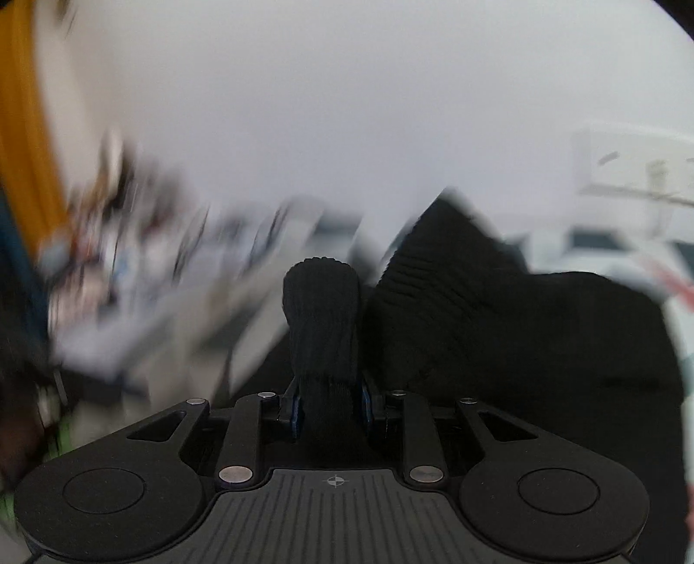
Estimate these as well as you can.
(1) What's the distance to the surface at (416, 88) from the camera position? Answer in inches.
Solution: Roughly 15.3 inches.
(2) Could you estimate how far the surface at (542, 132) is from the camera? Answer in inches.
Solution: Roughly 12.7 inches.
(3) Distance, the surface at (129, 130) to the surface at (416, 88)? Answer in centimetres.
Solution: Roughly 90.7 centimetres.
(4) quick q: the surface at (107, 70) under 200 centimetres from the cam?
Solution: Yes.
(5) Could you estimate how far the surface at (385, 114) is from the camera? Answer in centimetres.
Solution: Roughly 44.0 centimetres.
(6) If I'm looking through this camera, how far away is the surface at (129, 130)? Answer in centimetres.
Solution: Roughly 79.0 centimetres.
